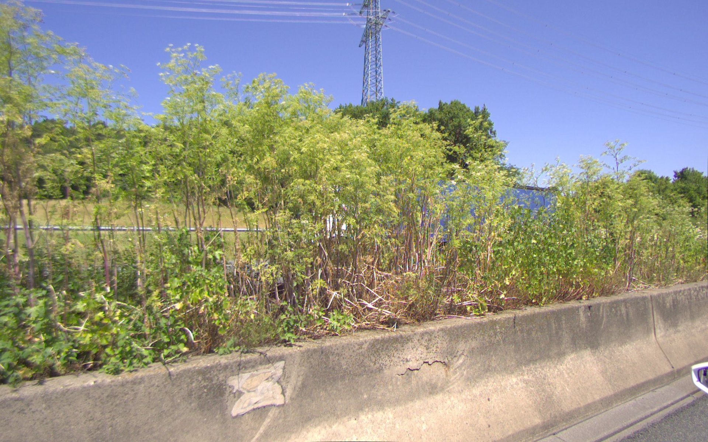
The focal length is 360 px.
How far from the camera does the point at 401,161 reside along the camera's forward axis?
3119 millimetres

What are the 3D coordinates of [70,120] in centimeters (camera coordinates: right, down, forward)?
(-134, -46, 170)

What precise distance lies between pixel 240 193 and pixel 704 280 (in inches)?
234

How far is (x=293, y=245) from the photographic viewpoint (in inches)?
88.7

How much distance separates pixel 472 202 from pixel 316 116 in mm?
1436

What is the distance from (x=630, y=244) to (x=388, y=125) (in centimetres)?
316

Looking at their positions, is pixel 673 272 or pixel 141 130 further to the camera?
pixel 673 272

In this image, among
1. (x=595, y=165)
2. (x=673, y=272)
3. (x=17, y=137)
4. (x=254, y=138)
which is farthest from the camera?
(x=673, y=272)

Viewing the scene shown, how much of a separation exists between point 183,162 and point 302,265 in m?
1.23

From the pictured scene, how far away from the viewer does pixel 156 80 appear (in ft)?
5.57

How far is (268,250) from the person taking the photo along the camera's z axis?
7.28 ft

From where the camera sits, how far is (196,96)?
2.30 m

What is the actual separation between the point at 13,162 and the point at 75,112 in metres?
0.50

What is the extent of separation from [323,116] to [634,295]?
12.1ft

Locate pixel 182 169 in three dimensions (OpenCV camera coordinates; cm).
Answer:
(-99, -30, 207)

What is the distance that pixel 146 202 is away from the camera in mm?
2220

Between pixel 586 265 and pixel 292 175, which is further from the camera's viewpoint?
pixel 586 265

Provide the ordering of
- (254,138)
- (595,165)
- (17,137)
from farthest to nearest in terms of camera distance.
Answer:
1. (595,165)
2. (254,138)
3. (17,137)

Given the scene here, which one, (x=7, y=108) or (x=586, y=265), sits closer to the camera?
(x=7, y=108)

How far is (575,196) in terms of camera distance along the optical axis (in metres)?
4.30

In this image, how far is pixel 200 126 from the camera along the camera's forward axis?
215 centimetres

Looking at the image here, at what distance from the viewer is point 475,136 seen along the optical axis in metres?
3.53

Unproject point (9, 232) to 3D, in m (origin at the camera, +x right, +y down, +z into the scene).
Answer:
(-1.89, 0.05, 1.98)
